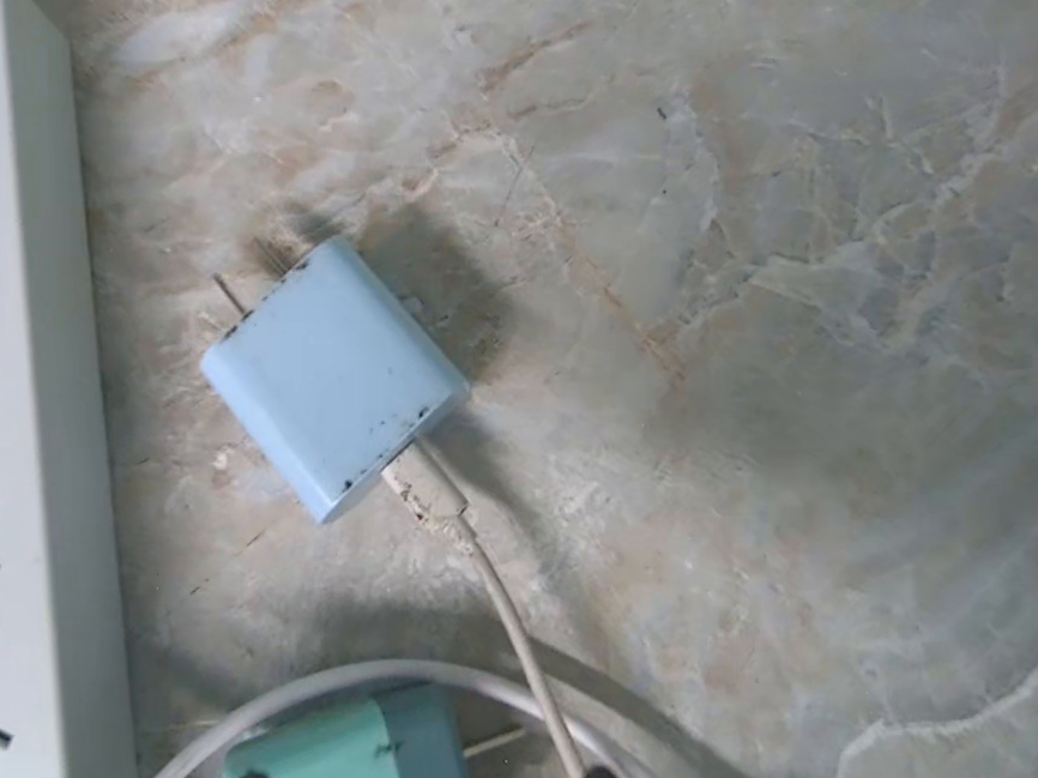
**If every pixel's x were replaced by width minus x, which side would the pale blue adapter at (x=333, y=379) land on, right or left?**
right

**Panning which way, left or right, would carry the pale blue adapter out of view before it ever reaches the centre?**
right

